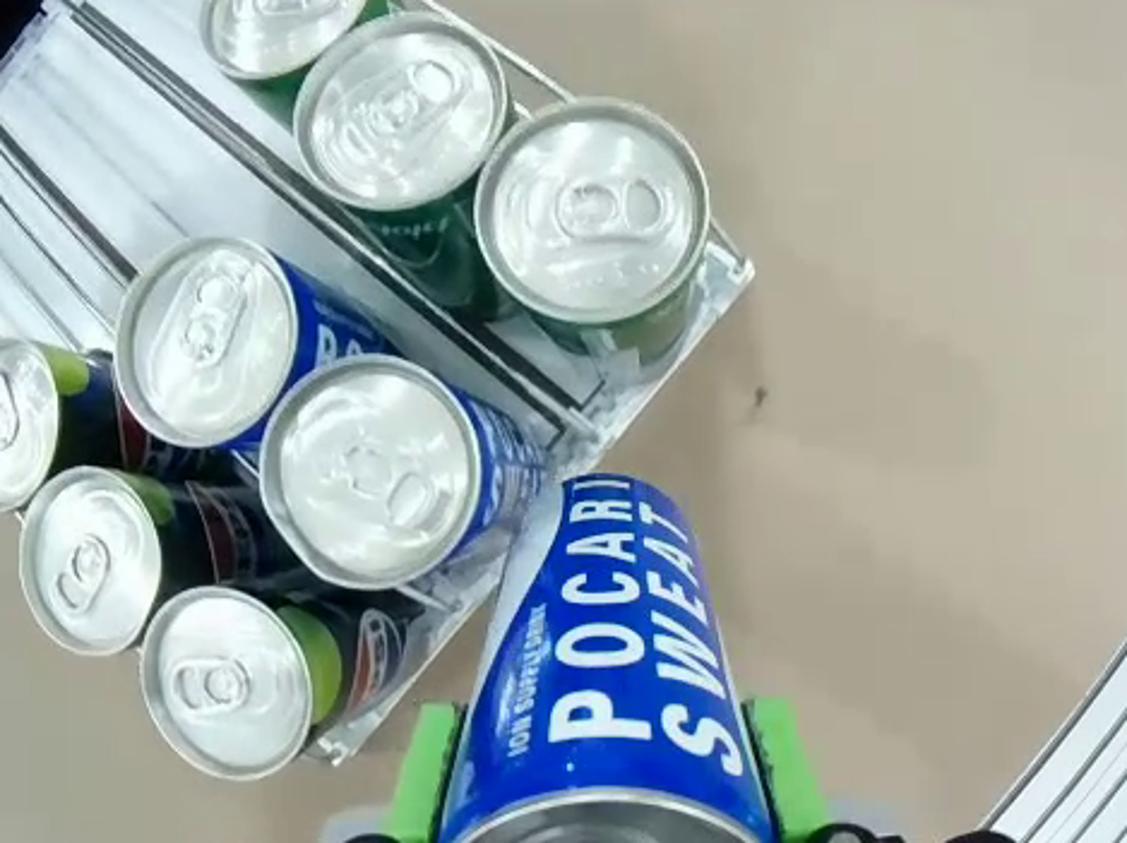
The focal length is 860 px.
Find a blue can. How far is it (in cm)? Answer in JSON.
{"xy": [601, 793], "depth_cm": 9.7}
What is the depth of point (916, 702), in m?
0.32
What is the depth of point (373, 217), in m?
0.20
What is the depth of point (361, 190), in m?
0.19
